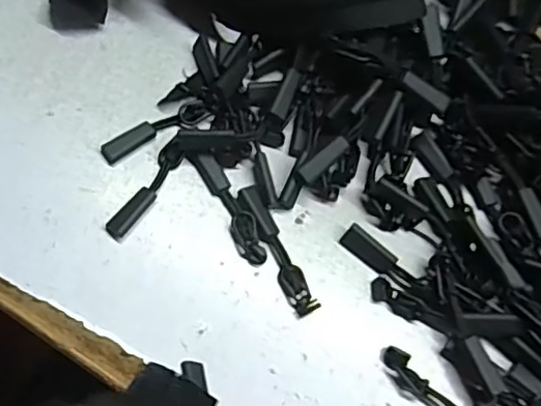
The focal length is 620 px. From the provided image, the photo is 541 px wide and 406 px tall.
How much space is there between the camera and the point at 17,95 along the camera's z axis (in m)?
0.262

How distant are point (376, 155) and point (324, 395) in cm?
10.6

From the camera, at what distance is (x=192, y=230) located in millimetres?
257

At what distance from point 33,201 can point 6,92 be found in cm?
5.3

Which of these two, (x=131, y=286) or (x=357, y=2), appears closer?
(x=131, y=286)

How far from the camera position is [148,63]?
281 mm

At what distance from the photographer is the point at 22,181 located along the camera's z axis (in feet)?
0.820

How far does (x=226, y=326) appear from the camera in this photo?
24.5cm

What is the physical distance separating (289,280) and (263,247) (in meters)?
0.017

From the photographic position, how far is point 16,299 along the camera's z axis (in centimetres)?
23.4

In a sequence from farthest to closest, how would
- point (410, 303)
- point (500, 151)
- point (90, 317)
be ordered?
point (500, 151) > point (410, 303) > point (90, 317)

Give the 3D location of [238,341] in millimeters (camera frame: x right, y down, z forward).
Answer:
(-13, 56, 244)

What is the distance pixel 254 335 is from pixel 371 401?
0.053 m

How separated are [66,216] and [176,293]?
0.057 meters

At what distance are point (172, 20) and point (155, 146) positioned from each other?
66 mm

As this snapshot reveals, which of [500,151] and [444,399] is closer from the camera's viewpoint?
[444,399]

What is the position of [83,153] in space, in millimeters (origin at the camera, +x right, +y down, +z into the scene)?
(-81, -21, 260)

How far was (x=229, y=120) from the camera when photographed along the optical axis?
27.3cm

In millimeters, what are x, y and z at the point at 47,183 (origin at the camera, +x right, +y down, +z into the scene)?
(-95, -8, 252)

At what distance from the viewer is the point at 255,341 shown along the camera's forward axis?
0.245 m

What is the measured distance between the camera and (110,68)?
27.7cm

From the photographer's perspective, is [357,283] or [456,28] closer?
[357,283]

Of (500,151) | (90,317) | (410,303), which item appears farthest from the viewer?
(500,151)
